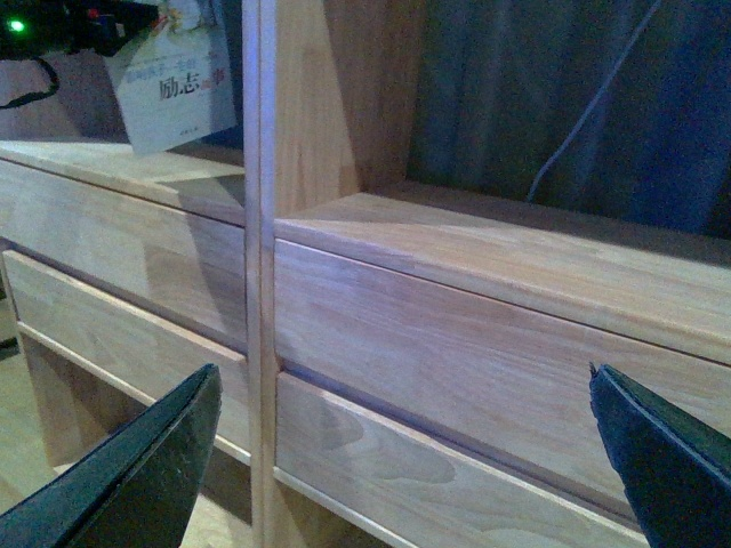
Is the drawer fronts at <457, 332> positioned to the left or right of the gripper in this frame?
right
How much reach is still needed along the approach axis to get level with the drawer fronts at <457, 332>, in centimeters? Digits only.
22.9
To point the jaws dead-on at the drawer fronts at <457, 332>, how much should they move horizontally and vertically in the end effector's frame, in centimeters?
6.8 to the right, 15.8 down
